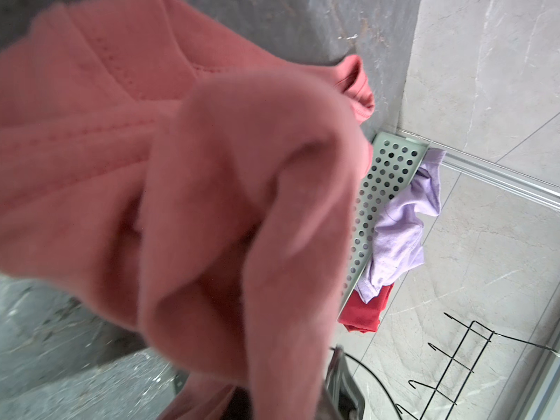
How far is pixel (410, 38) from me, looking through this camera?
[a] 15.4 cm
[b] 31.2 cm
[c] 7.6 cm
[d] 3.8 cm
[b]
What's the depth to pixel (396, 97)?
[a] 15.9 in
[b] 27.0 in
[a]
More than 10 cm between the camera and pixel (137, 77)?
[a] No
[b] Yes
[a]
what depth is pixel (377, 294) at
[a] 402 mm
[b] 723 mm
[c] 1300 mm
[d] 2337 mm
[a]
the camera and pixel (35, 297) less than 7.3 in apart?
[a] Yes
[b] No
[a]
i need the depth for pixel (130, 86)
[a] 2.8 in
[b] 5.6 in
[a]
